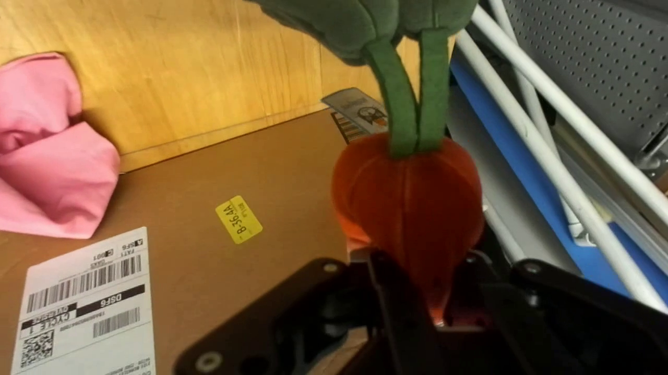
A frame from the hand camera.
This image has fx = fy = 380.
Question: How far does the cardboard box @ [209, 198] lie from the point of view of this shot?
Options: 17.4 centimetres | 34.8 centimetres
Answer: 34.8 centimetres

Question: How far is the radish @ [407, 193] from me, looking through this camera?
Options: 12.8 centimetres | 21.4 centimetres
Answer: 12.8 centimetres

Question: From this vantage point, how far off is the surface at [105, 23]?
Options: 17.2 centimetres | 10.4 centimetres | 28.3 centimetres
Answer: 28.3 centimetres

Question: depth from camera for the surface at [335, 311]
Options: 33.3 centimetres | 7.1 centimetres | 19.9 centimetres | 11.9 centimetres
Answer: 11.9 centimetres

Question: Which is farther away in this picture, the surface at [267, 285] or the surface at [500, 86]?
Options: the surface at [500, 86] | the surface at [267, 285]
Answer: the surface at [500, 86]

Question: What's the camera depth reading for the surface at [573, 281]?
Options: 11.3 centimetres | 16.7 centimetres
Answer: 11.3 centimetres

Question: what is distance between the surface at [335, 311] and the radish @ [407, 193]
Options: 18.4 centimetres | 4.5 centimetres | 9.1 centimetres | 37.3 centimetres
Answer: 4.5 centimetres

